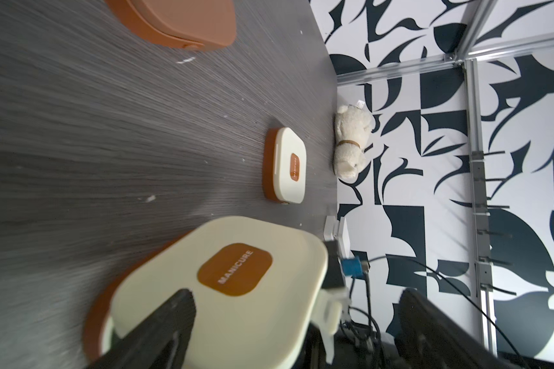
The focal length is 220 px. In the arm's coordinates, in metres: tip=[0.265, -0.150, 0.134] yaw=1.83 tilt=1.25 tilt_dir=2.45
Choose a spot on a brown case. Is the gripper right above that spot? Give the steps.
Brown case: at (188, 20)
Going straight down, the gripper lands at: (120, 272)
Error right in the image ≈ 0.014 m
Error up in the image ≈ 0.167 m
Image right, in the arm's axes = (cos(yaw), sin(yaw)) = (cos(1.83), sin(1.83)) = (-0.256, 0.967)
Image up, in the arm's axes = (-sin(yaw), cos(yaw)) = (-0.967, -0.256)
Move = error right × image right + error up × image up = 0.014 × (-0.256, 0.967) + 0.167 × (-0.967, -0.256) = (-0.165, -0.029) m
New position = tip + move = (0.265, -0.150) + (-0.165, -0.029) = (0.100, -0.179) m
Distance to move = √((-0.165)² + (-0.029)²) = 0.168 m
Lined up (within 0.02 m)? 0.168 ≥ 0.02, so no
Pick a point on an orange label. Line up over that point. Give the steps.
Orange label: at (294, 171)
Going straight down, the gripper lands at: (120, 272)
Error right in the image ≈ 0.230 m
Error up in the image ≈ 0.091 m
Image right, in the arm's axes = (cos(yaw), sin(yaw)) = (cos(1.83), sin(1.83)) = (-0.256, 0.967)
Image up, in the arm's axes = (-sin(yaw), cos(yaw)) = (-0.967, -0.256)
Move = error right × image right + error up × image up = 0.230 × (-0.256, 0.967) + 0.091 × (-0.967, -0.256) = (-0.147, 0.199) m
New position = tip + move = (0.265, -0.150) + (-0.147, 0.199) = (0.118, 0.049) m
Distance to move = √((-0.147)² + 0.199²) = 0.247 m
Lined up before the move (within 0.02 m)? 0.247 ≥ 0.02, so no
